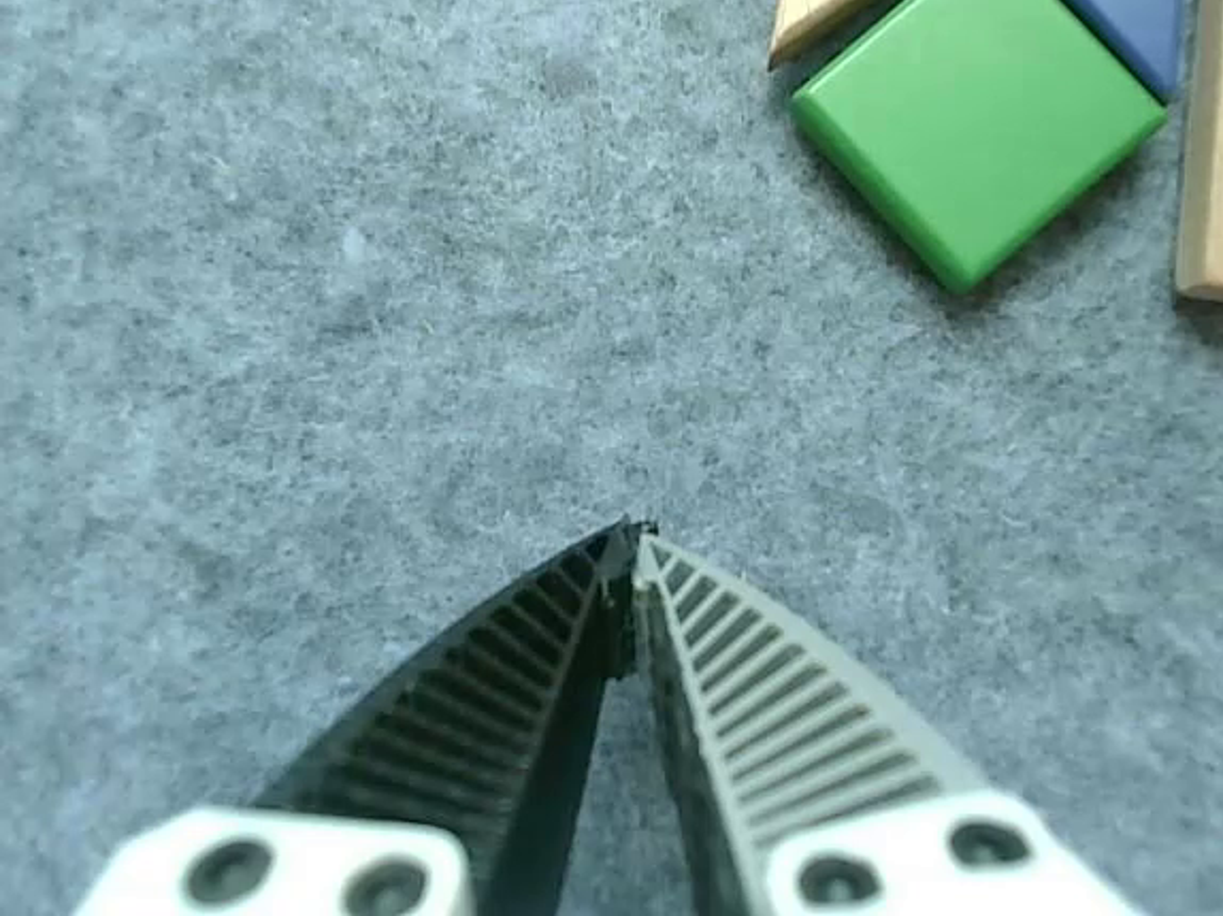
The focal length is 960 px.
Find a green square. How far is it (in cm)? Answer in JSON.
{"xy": [976, 107], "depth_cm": 12.7}
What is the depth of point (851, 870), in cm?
7.1
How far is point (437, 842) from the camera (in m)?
0.072
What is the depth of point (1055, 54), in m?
0.127
